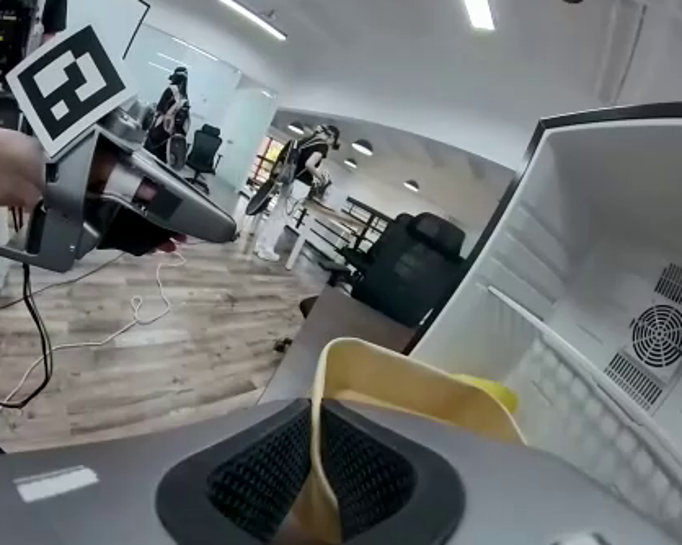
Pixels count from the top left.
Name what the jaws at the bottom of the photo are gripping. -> The rim of a yellowish container
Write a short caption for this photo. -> A gripper holds the edge of a yellowish container beside an open white compartment with a fan vent, while people work in the background.
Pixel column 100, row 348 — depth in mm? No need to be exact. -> 816 mm
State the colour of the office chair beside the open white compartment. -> Black
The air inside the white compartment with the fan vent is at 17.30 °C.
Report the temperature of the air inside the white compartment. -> The air inside the white compartment is at 17.30 °C.
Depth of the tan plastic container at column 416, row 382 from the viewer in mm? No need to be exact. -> 167 mm
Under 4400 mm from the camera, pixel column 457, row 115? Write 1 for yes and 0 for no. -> 1
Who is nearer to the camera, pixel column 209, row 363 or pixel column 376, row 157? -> pixel column 209, row 363
